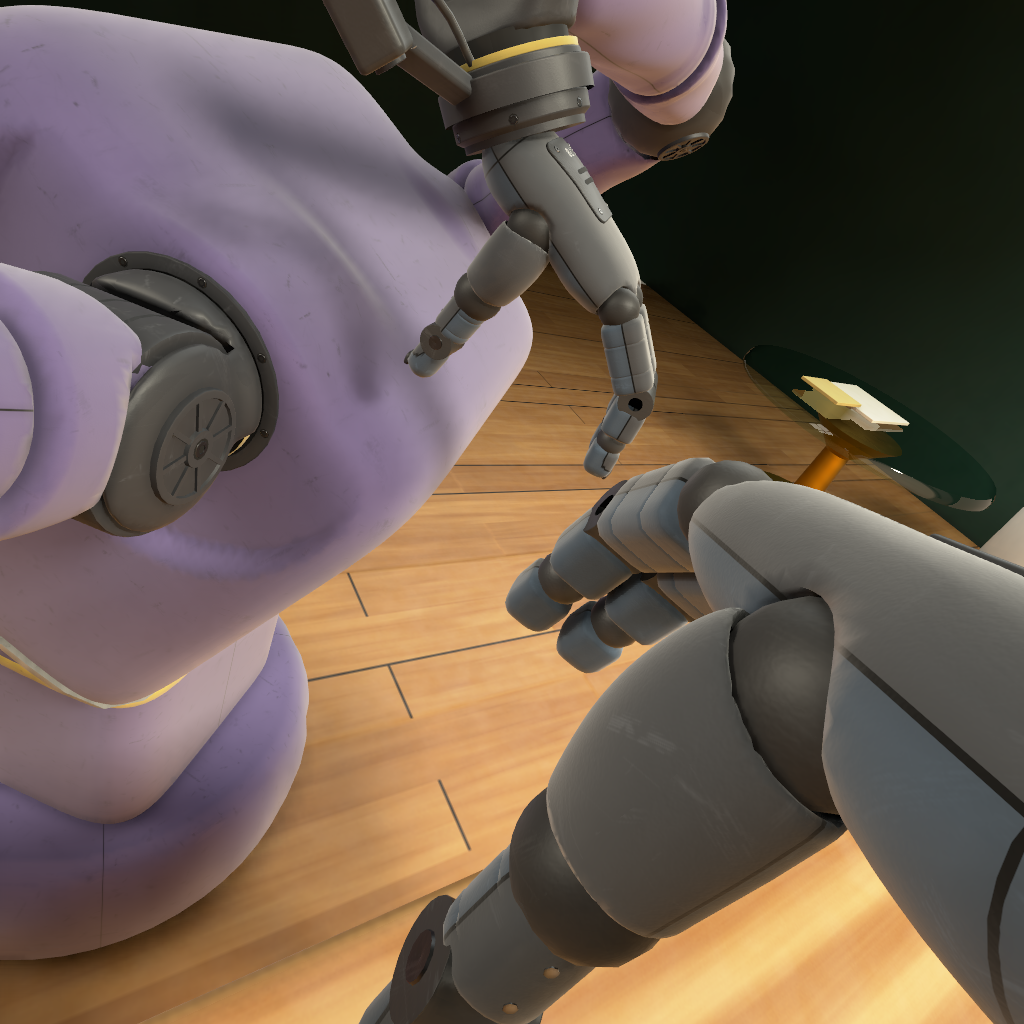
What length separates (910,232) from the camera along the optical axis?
3386 mm

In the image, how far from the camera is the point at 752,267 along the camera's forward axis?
4.128 meters

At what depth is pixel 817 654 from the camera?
0.214ft

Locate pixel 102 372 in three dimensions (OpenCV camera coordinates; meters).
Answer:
(-0.153, -0.052, 0.241)

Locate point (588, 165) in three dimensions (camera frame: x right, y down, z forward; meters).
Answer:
(0.063, -0.284, 0.530)

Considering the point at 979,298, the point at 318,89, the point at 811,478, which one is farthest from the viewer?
the point at 979,298

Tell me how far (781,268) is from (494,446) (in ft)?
9.181

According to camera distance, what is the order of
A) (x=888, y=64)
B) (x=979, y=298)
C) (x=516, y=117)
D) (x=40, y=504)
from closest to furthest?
(x=40, y=504), (x=516, y=117), (x=979, y=298), (x=888, y=64)

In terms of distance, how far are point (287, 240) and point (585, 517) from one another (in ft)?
0.947

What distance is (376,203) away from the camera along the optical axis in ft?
1.589

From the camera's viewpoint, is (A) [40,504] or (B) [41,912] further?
(B) [41,912]

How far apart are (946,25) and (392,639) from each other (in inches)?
159.48

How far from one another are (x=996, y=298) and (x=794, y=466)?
1.263 metres

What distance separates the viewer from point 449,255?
54.5cm

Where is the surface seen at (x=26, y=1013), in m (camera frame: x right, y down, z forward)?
(-0.565, 0.584, 0.754)

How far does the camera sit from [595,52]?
13.21 inches

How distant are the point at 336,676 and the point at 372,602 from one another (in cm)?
21.7

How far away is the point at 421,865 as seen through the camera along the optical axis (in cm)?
104.7

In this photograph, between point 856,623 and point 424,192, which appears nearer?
point 856,623

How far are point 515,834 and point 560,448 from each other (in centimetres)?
226.0

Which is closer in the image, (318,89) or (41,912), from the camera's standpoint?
(318,89)

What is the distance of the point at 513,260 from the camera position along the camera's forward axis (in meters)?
0.276

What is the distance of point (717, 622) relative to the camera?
0.075m
